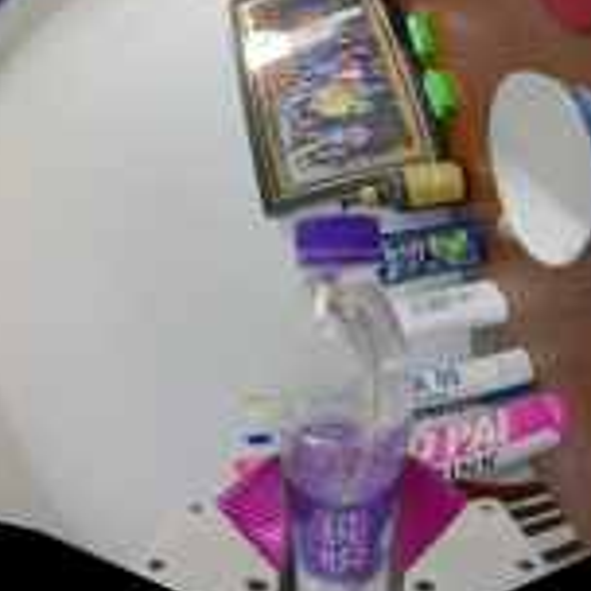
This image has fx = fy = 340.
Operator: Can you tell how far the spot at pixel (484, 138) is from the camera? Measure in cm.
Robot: Roughly 43 cm.
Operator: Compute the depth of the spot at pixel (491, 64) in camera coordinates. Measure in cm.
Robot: Depth: 31 cm.
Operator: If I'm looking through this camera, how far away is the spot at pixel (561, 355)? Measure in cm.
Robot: Maybe 33 cm.
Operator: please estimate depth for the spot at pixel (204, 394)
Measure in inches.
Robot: I'd say 35 in.
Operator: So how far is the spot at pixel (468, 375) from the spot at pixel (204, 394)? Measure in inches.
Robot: My estimate is 28 in.
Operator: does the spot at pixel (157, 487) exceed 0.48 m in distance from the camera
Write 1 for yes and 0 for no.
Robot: 1
